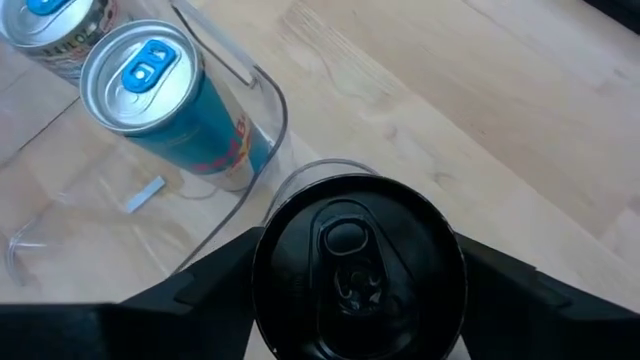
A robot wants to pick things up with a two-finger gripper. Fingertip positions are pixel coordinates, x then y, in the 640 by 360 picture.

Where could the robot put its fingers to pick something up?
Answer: [[124, 161], [227, 52]]

